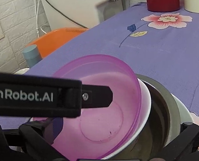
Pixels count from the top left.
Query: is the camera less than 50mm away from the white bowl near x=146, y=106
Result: Nope.
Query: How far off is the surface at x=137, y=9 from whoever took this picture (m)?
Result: 0.633m.
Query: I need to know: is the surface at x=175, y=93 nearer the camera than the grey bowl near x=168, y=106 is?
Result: Nope.
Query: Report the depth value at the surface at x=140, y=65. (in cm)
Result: 29.6cm.
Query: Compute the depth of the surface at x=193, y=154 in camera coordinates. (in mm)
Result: 56mm.
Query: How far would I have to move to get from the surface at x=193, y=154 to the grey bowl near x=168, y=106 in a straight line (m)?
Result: 0.057m.
